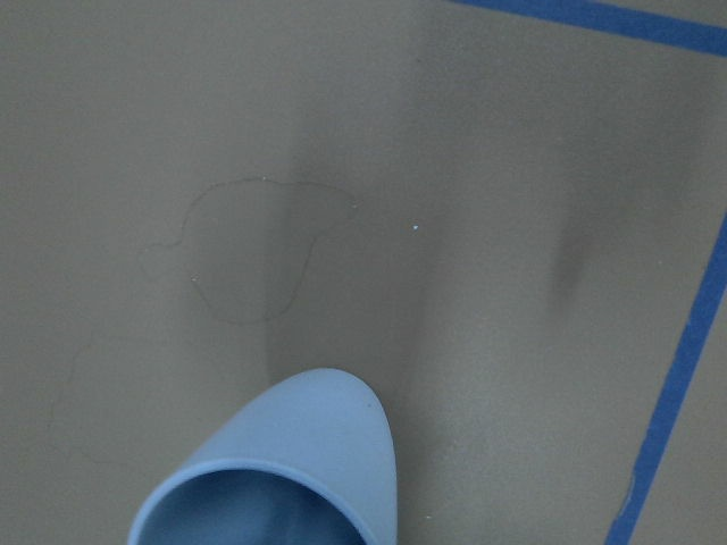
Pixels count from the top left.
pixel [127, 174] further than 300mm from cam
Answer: no
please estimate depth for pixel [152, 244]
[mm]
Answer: It's roughly 241mm from the lens.
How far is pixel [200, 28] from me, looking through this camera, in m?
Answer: About 0.219m.
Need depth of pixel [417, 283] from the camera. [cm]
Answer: Roughly 22.7cm from the viewpoint.
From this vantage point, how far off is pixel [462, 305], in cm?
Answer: It's roughly 22.7cm from the lens.
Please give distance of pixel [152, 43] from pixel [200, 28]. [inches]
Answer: Roughly 0.9in in a straight line.
